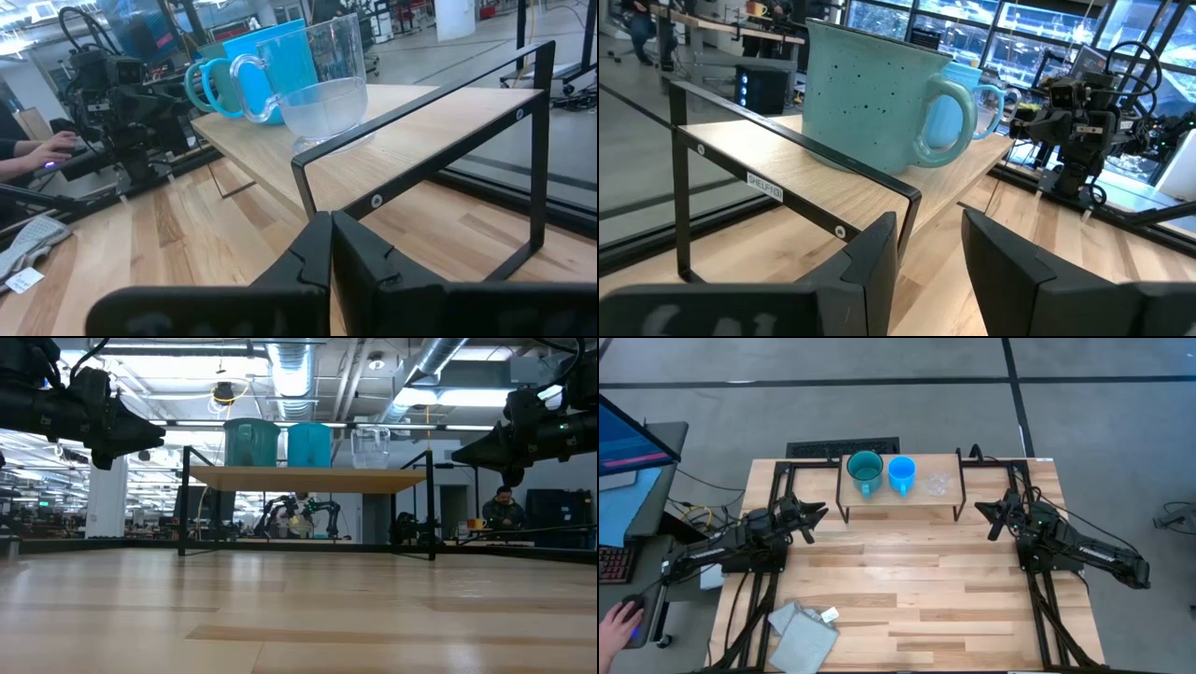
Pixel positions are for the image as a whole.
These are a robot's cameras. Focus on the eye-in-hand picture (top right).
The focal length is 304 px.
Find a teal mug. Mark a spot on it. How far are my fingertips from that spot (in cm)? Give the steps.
Where the fingertips would meet: at (928, 224), depth ≈ 11.0 cm
Teal mug: at (870, 94), depth ≈ 19.8 cm
Forward = object depth - fingertip depth = 19.8 - 11.0 = 8.8 cm
Right of the fingertips ≈ -3.0 cm
Down from the fingertips ≈ -7.0 cm
Total distance = √(forward² + right² + down²) = √(8.8² + (-3.0)² + (-7.0)²) = 11.6 cm
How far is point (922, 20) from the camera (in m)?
3.71
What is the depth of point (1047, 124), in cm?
53.5
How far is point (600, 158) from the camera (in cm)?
188.9
